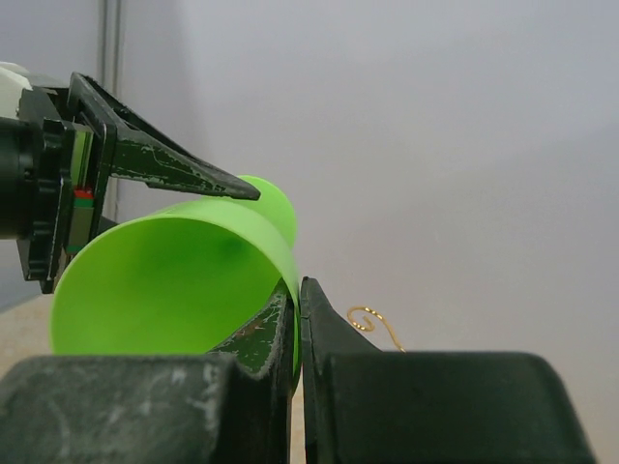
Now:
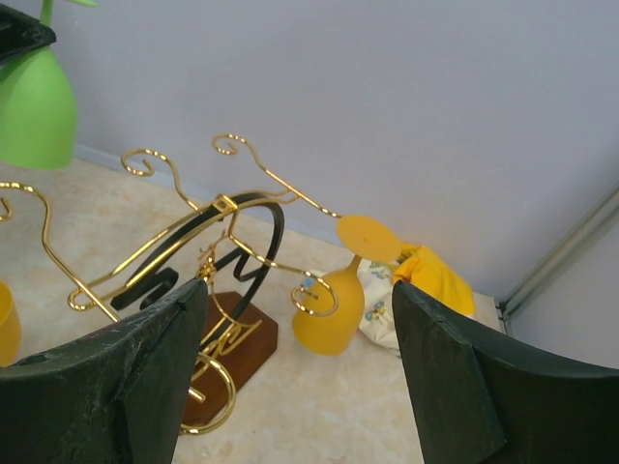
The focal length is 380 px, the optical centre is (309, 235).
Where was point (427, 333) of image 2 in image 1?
on the gripper
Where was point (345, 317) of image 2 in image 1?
out of view
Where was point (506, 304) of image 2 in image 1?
out of view
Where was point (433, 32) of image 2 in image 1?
[576, 217]
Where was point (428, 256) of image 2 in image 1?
out of view
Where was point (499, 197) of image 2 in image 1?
out of view
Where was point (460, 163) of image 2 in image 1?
[611, 356]
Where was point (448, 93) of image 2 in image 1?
[594, 278]
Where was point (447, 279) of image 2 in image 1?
out of view
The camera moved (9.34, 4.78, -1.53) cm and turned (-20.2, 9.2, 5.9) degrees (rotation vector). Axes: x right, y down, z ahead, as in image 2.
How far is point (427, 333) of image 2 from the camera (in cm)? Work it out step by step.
Same point in image 1: it moves with the camera, so can't triangulate
Depth: about 10.5 cm
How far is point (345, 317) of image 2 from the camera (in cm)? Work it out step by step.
Same point in image 1: out of view, so can't triangulate
Depth: about 44.9 cm
